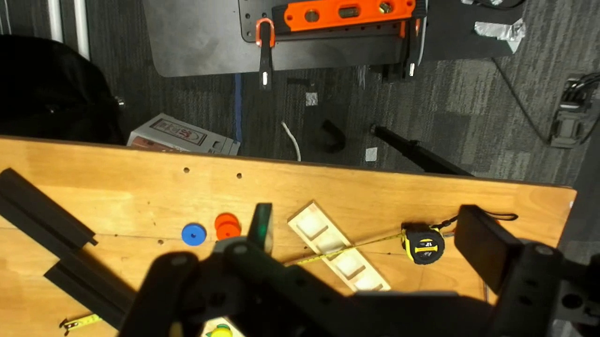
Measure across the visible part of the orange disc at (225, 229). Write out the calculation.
Actual span ≈ 3.8 cm
Opposite edges: (216, 232), (240, 227)
Span in pixels = √((240 − 216)² + (232 − 227)²) = 25 px
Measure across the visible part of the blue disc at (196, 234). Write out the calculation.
Actual span ≈ 4.0 cm
Opposite edges: (181, 234), (206, 234)
Span in pixels = 206 − 181 = 25 px
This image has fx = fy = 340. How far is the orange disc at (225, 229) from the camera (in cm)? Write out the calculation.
Distance from the camera = focal length × actual span / span in pixels = 340 × 3.8 / 25 = 51.7 cm
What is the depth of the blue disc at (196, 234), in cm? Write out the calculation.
Distance from the camera = focal length × actual span / span in pixels = 340 × 4.0 / 25 = 54.4 cm
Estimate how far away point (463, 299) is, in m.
0.095
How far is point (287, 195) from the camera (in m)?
0.542
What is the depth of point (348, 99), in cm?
137.3
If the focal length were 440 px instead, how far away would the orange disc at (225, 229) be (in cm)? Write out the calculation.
Distance from the camera = focal length × actual span / span in pixels = 440 × 3.8 / 25 = 66.9 cm
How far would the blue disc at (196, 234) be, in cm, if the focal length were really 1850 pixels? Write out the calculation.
Distance from the camera = focal length × actual span / span in pixels = 1850 × 4.0 / 25 = 296.0 cm
